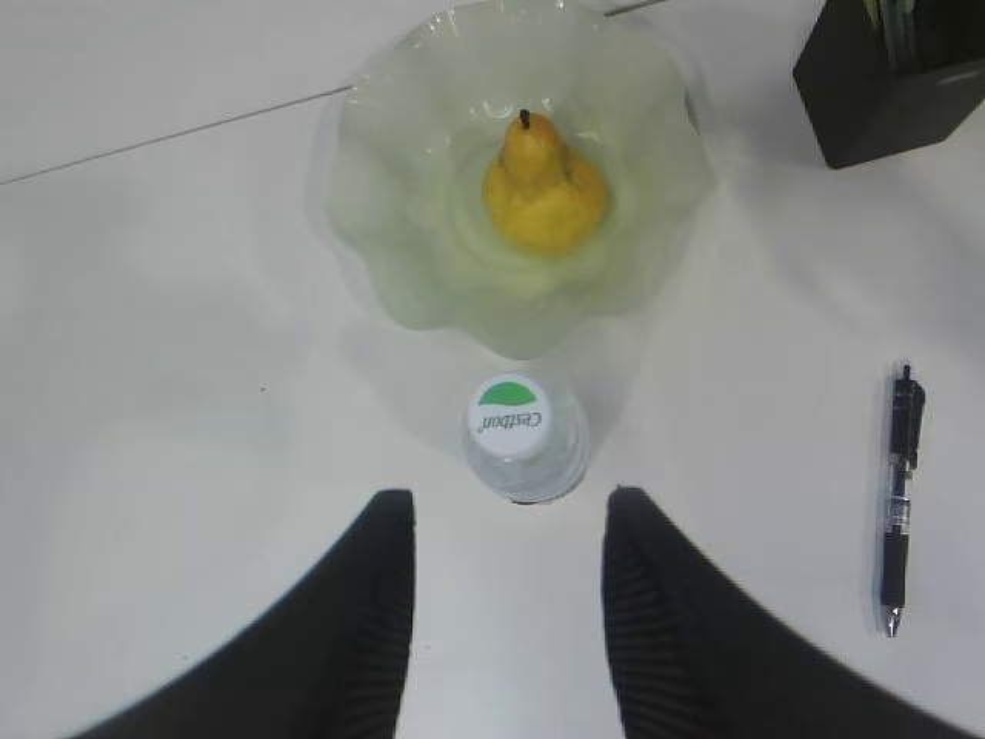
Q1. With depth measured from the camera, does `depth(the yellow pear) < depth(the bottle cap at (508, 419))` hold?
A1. No.

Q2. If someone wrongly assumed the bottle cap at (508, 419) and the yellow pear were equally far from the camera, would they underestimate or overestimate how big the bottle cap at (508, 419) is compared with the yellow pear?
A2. Overestimate.

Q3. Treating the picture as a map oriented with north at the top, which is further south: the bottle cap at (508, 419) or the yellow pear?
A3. The bottle cap.

